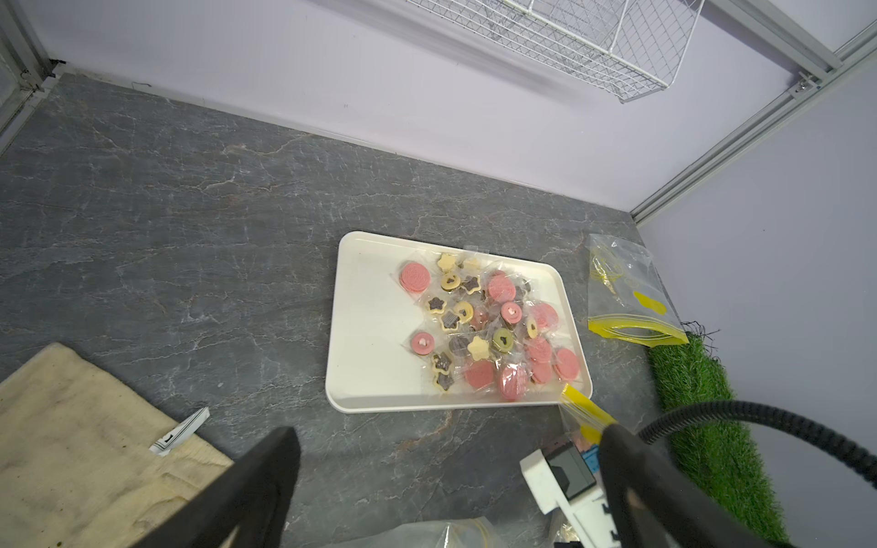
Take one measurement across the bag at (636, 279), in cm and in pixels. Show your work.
Actual span ≈ 20.0 cm
Edge pixels: (636, 244), (638, 343)
Span in pixels = √((638 − 636)² + (343 − 244)²) = 99 px
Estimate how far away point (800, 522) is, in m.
0.546
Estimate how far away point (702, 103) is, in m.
0.598
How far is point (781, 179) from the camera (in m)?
0.608
